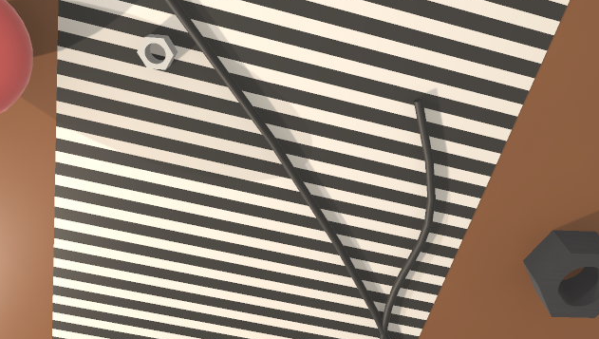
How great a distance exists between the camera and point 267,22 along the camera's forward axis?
7.79 inches

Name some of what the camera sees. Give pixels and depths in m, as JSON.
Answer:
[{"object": "nut", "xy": [147, 54], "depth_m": 0.202}]

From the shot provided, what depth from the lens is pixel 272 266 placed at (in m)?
0.25

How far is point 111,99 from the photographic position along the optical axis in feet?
0.71

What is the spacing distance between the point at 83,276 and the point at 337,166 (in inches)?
5.80

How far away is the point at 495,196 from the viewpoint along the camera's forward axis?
228mm

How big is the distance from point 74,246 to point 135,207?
0.04 meters

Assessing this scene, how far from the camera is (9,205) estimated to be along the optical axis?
0.24m

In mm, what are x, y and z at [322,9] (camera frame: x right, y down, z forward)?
(10, -66, 194)

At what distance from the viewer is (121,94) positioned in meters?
0.21

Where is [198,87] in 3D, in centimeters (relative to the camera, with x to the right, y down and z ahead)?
(-4.4, -3.6, 21.1)

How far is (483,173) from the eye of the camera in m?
0.22

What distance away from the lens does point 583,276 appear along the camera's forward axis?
24.2cm
